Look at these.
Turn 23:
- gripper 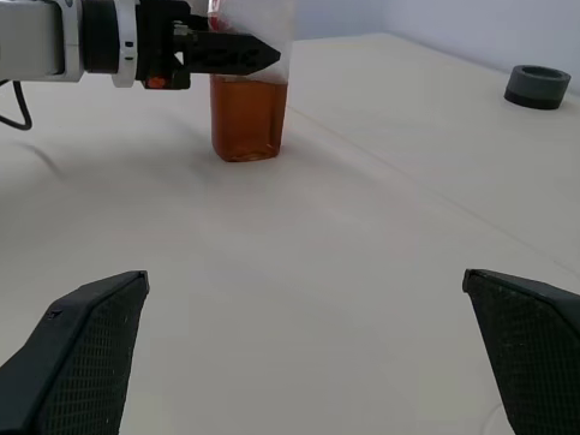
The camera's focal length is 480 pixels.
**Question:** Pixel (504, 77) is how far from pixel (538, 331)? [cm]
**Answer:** 69.7cm

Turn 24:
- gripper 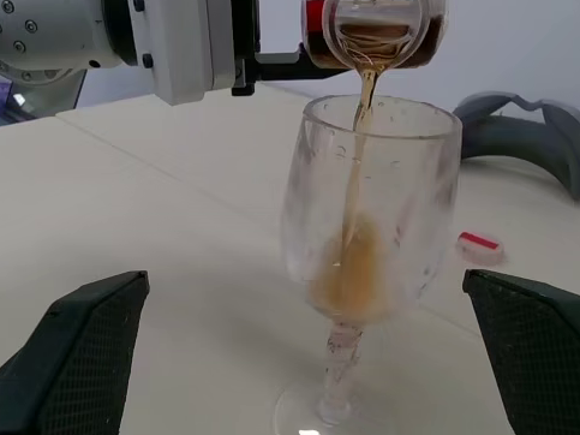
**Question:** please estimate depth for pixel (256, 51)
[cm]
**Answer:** 22.3cm

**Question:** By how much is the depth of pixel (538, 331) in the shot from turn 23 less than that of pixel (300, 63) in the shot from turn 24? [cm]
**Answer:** 15.5cm

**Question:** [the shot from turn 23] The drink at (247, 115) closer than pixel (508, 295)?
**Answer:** No

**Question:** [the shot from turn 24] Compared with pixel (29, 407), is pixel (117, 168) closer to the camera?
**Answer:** No

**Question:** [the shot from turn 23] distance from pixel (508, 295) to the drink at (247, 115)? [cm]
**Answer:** 31.0cm

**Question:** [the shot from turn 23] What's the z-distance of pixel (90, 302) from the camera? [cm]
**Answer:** 7.5cm

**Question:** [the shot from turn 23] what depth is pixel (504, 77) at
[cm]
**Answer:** 69.0cm

